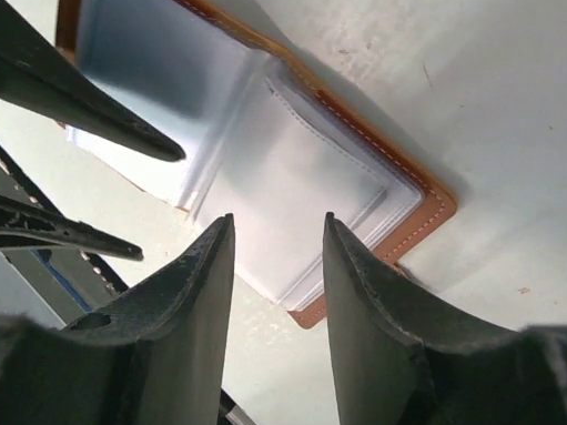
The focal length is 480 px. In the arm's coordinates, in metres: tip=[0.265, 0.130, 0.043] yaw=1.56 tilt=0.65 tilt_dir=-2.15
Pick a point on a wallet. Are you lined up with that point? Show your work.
Wallet: at (290, 160)
Spot straight below the gripper: (324, 181)
Error right in the image: about -0.013 m
Error up in the image: about 0.005 m
Image right, in the arm's axes = (cos(yaw), sin(yaw)) = (cos(1.56), sin(1.56)) = (0.011, 1.000)
Image up, in the arm's axes = (-sin(yaw), cos(yaw)) = (-1.000, 0.011)
Move = error right * image right + error up * image up = -0.013 * (0.011, 1.000) + 0.005 * (-1.000, 0.011) = (-0.005, -0.013) m
Goal = tip + move = (0.265, 0.130) + (-0.005, -0.013) = (0.260, 0.117) m
Distance to move = sqrt((-0.005)^2 + (-0.013)^2) = 0.014 m
Lined up (within 0.02 m)? 0.014 < 0.02, so yes
